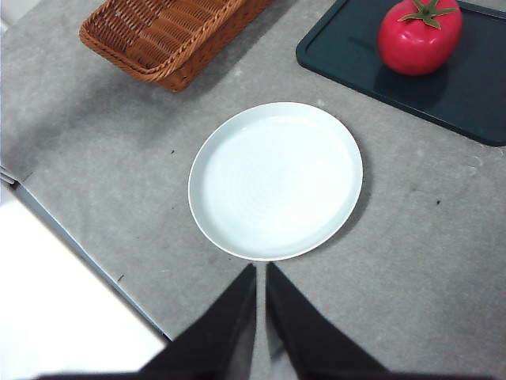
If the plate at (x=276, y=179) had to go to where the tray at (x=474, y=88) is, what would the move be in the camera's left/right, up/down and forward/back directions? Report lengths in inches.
right: 8.1 in / up: 3.7 in / back: 0.5 in

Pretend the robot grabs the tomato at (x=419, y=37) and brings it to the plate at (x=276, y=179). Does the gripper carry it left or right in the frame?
left

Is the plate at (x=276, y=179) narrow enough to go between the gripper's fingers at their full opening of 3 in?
no

